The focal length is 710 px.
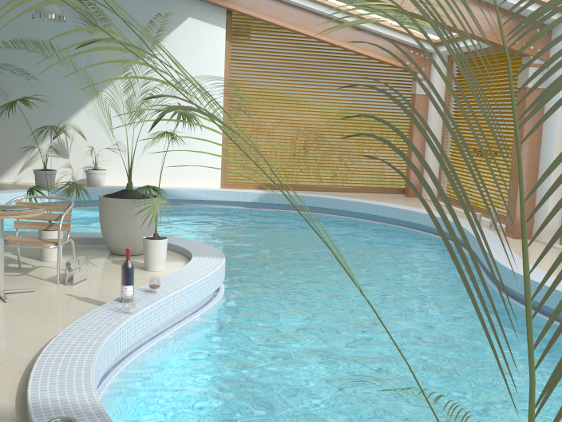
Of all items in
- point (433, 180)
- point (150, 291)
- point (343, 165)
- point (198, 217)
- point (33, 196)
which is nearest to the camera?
point (433, 180)

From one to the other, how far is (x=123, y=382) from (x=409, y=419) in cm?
198

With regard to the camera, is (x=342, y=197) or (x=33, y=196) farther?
(x=342, y=197)

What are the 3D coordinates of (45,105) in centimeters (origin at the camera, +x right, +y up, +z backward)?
(-461, 206, -1418)

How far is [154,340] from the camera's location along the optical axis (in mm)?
5864

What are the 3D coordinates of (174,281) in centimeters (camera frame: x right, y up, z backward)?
(-96, -64, -649)

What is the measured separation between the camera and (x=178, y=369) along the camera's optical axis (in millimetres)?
5242

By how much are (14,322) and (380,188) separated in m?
11.0

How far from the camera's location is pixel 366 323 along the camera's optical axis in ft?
21.6

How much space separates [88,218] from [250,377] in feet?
24.8

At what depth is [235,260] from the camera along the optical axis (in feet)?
29.9

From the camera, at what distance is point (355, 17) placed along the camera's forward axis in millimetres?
14103

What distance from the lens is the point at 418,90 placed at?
48.6 feet

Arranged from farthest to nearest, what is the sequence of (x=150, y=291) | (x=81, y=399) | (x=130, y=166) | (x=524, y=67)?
1. (x=130, y=166)
2. (x=150, y=291)
3. (x=81, y=399)
4. (x=524, y=67)

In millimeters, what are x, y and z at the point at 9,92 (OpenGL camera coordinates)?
(-5236, 2295, -14062)

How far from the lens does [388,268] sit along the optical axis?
9068mm

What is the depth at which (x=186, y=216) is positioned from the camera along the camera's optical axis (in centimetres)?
1265

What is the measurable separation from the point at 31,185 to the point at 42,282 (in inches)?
319

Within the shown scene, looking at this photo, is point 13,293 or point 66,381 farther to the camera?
point 13,293

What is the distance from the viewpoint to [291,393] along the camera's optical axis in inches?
191

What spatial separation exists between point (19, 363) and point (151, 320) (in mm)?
1307

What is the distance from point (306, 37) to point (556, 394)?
11.4 meters

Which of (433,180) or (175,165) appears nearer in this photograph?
(433,180)
